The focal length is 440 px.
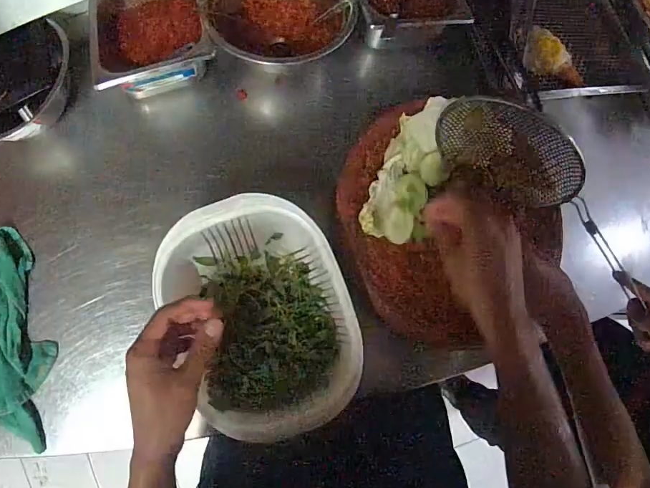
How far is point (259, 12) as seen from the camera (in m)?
0.575

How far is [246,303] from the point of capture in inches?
20.18

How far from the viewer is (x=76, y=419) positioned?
0.486 m

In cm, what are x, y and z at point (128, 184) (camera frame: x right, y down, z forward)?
(-27.0, -8.4, 56.3)

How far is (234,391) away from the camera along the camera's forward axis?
0.462 metres

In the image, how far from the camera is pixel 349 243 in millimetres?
521

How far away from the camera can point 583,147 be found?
757 millimetres

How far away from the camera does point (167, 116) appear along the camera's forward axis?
0.567 metres

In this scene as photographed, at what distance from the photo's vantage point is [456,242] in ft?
1.303

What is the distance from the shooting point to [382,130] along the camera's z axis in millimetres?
572
